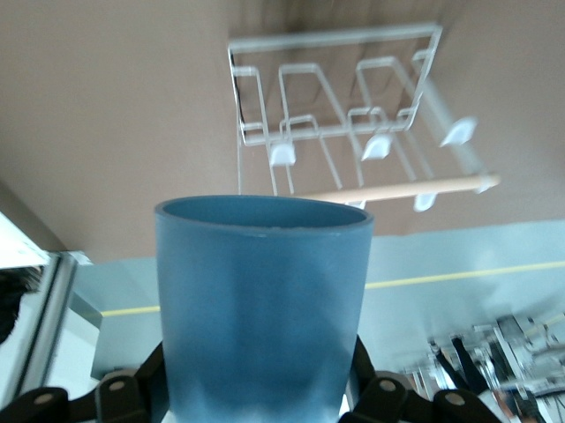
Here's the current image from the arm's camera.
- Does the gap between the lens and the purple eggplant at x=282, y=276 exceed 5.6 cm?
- The camera can't see the purple eggplant from here.
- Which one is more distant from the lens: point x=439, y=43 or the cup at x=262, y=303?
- point x=439, y=43
